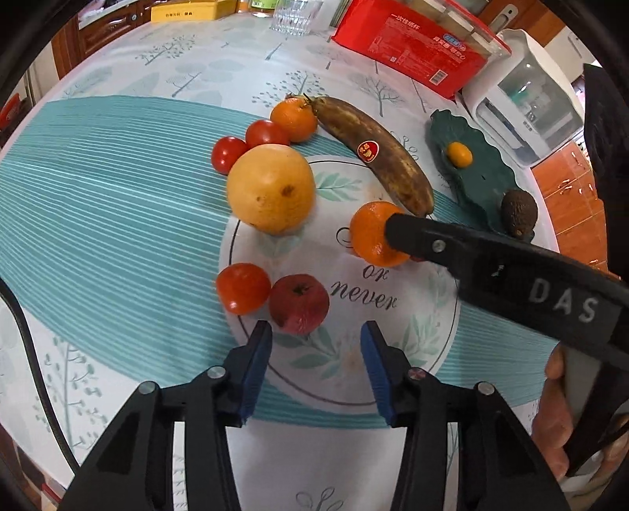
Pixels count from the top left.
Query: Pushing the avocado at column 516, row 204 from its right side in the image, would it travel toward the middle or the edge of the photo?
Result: the middle
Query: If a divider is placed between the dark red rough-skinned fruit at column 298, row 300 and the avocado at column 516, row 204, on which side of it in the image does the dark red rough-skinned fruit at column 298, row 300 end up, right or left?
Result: left
